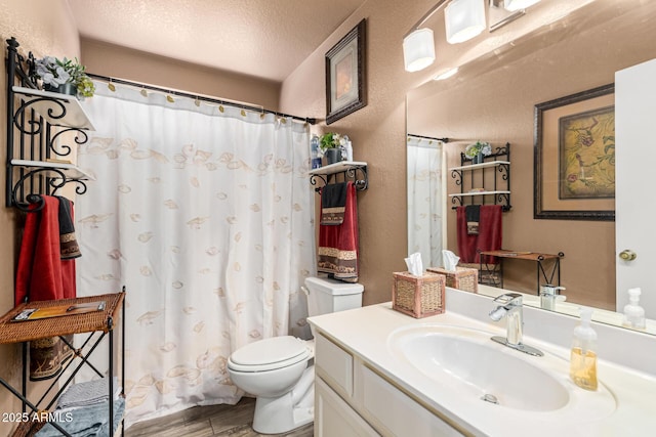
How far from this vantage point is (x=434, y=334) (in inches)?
42.8

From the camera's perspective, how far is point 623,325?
2.72 ft

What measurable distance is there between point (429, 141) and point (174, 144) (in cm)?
159

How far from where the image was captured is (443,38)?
1350 millimetres

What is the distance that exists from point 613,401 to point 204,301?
202 cm

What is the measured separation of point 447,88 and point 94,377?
8.09 ft

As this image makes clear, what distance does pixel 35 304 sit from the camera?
1.11 metres

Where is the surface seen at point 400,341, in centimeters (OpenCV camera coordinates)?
(25, 42, 104)

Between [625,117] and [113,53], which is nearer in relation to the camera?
[625,117]

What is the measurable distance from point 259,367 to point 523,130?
1.60 meters

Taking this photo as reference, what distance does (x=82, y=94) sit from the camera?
1.26 m

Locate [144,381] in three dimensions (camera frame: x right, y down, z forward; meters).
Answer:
(-1.15, 1.02, 1.91)

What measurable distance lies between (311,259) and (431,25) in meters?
1.70

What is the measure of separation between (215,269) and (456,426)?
1781 millimetres

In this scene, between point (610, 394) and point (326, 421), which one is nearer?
point (610, 394)

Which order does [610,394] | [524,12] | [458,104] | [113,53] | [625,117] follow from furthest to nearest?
[113,53], [458,104], [524,12], [625,117], [610,394]

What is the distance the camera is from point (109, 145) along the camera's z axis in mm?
1833

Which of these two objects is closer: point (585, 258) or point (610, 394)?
point (610, 394)

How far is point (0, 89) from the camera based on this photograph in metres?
1.03

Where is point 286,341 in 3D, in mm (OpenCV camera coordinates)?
(-259, 766, 1904)

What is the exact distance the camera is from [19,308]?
1075mm

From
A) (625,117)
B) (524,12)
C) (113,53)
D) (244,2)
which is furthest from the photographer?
(113,53)

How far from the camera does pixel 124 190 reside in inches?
72.9
